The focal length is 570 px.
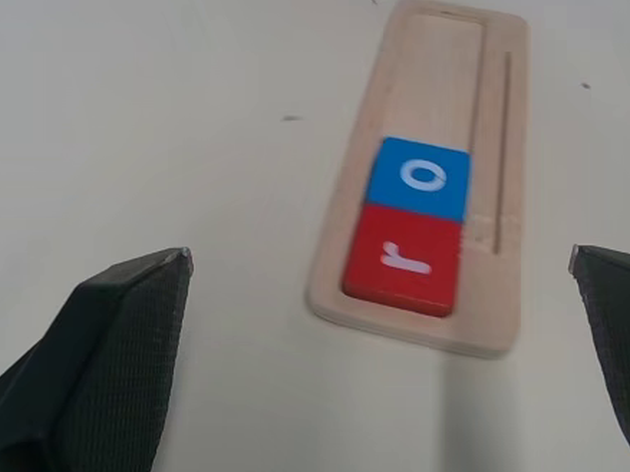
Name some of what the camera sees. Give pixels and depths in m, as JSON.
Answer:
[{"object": "wooden tray", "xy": [431, 177], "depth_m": 0.179}]

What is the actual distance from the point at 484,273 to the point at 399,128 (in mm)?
68

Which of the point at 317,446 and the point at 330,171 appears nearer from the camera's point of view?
the point at 317,446

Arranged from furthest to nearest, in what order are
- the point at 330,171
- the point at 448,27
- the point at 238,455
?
the point at 448,27, the point at 330,171, the point at 238,455

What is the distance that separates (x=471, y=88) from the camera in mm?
220

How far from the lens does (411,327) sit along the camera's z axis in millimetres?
153

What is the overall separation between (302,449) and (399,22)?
185 millimetres

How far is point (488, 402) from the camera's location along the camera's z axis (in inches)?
5.76

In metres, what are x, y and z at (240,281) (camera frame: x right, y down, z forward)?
(-0.021, 0.013, 0.167)

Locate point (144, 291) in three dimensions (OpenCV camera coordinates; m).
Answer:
(-0.025, 0.008, 0.085)

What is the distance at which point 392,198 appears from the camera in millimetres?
174

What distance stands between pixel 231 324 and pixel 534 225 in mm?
101

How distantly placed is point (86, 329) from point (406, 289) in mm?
98

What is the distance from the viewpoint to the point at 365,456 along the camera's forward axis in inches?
5.40

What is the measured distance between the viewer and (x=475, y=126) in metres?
0.20

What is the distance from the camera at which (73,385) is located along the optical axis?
0.07 meters

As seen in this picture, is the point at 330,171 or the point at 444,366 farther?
the point at 330,171

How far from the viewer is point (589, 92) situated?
0.23m
